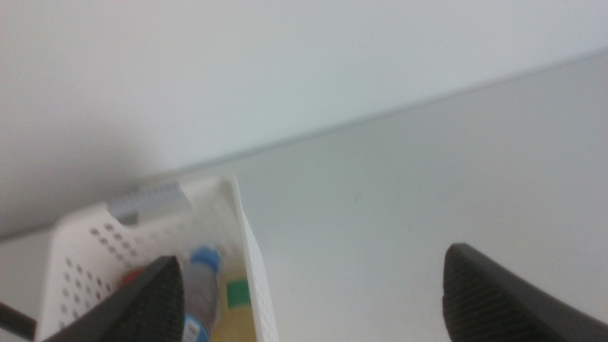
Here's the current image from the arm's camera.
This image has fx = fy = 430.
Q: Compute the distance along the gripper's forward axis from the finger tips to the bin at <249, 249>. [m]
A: 0.20 m
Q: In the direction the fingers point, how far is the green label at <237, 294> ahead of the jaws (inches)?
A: 11 in
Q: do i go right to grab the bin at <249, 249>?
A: no
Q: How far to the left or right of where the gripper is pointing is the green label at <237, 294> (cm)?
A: 7 cm left
